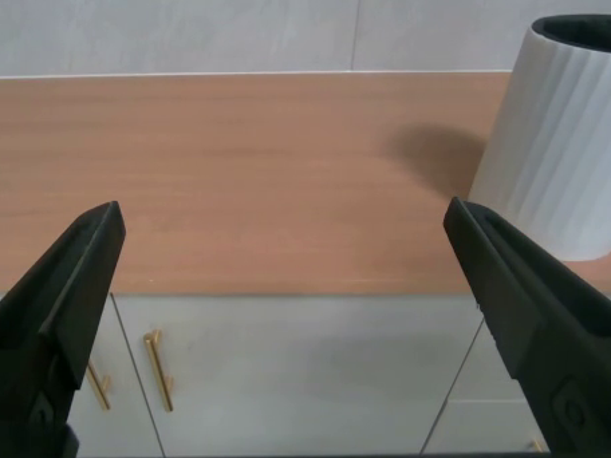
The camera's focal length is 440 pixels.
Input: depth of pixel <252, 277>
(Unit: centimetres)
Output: 41.8 centimeters.
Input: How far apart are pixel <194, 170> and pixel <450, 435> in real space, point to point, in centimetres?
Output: 55.0 centimeters.
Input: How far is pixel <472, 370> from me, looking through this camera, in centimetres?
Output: 55.0 centimeters.
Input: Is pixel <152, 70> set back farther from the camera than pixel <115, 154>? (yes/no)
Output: Yes.
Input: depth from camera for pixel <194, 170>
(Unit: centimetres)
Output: 57.0 centimeters.
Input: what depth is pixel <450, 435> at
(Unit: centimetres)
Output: 68.2 centimeters.
